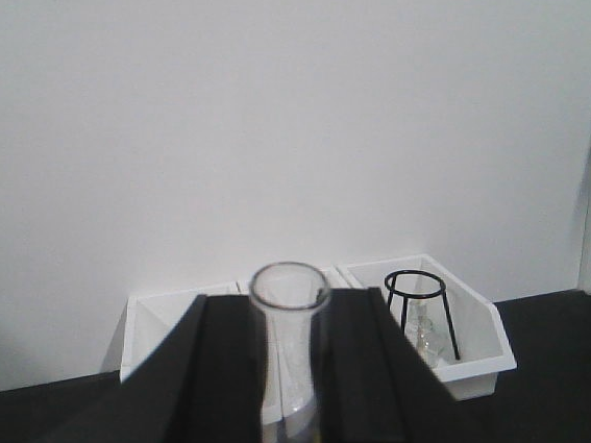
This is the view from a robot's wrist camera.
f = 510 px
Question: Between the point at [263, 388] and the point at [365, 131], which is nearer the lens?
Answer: Pretty sure it's the point at [263, 388].

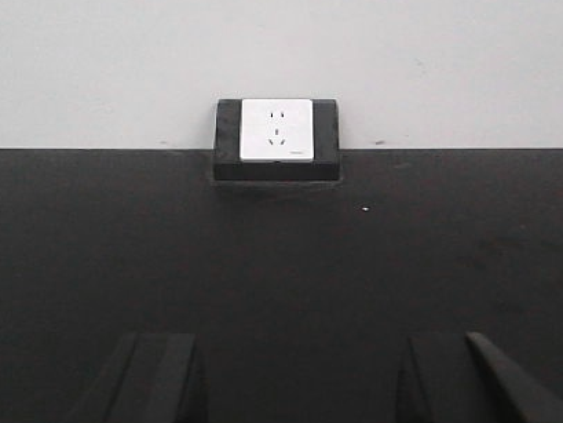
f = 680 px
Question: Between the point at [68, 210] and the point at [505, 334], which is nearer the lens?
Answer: Pretty sure it's the point at [505, 334].

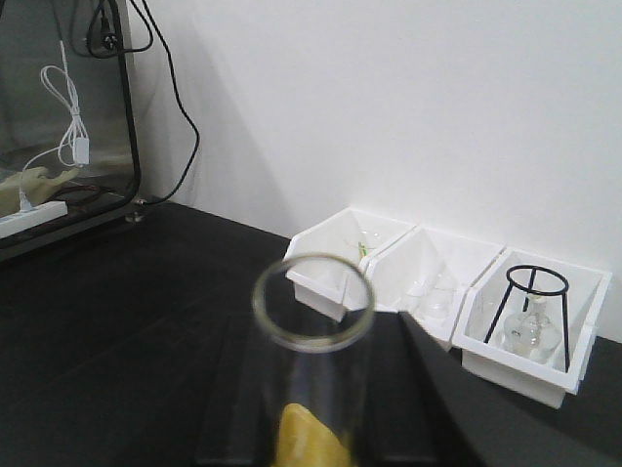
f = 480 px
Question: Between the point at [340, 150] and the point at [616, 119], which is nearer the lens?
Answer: Pretty sure it's the point at [616, 119].

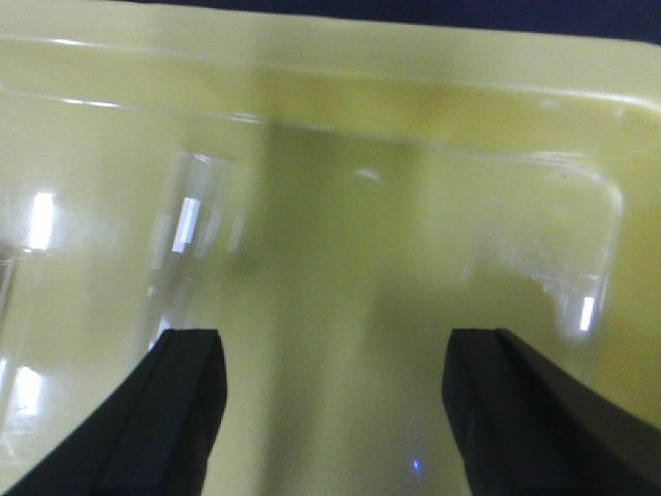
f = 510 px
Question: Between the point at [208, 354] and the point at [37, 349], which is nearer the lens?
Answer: Pretty sure it's the point at [208, 354].

